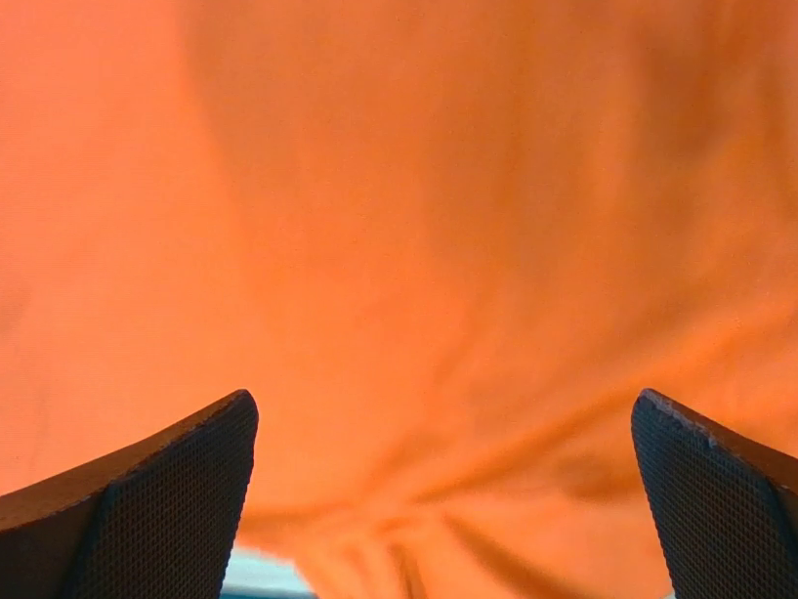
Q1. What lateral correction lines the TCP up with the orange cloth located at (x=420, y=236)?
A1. Left: 0.9 cm.

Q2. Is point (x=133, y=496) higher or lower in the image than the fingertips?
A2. Lower.

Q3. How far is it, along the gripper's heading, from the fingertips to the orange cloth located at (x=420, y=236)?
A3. 7.1 cm.

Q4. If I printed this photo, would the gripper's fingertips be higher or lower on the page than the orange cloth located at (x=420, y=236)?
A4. Lower.

